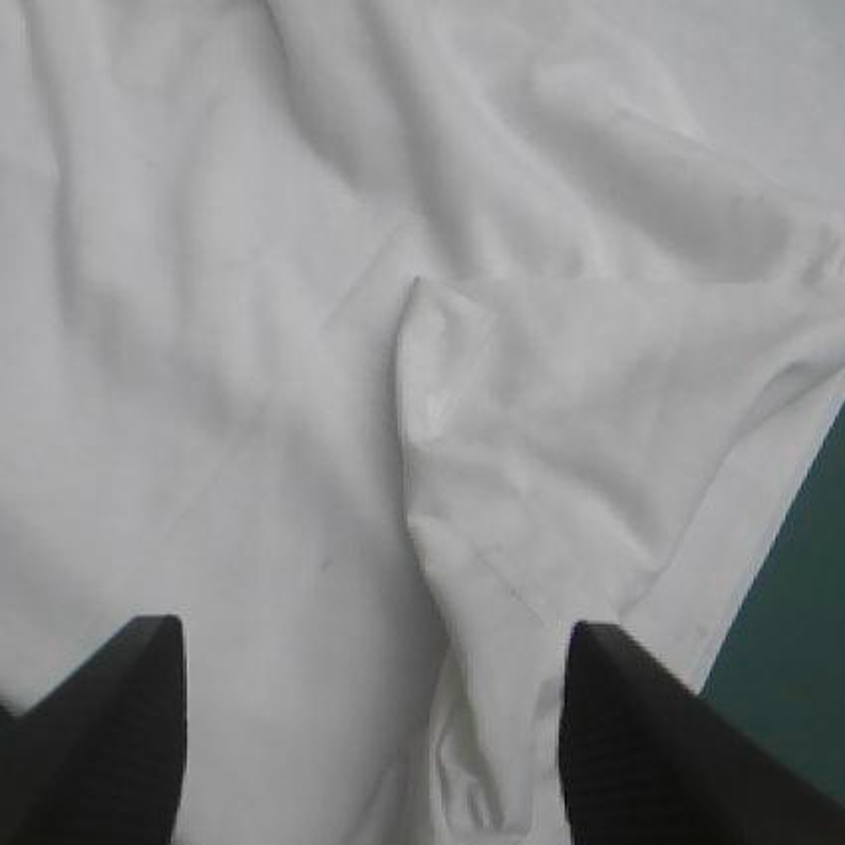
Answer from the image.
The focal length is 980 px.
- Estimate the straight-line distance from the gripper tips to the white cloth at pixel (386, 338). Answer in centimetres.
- That's about 19 cm.
